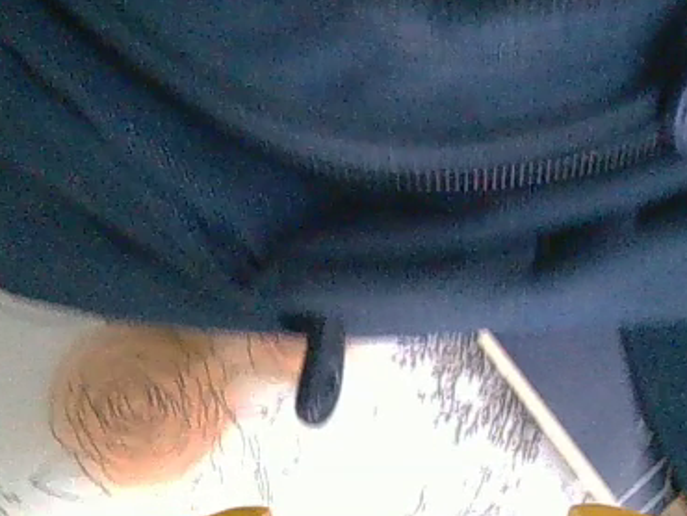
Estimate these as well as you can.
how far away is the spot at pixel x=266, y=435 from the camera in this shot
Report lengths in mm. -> 175 mm
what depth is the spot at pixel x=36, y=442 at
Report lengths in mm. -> 170 mm
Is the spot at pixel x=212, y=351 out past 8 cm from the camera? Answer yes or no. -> yes
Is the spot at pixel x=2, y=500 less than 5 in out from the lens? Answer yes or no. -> no
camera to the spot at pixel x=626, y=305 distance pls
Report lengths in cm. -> 12.0 cm
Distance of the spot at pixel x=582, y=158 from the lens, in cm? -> 11.5 cm
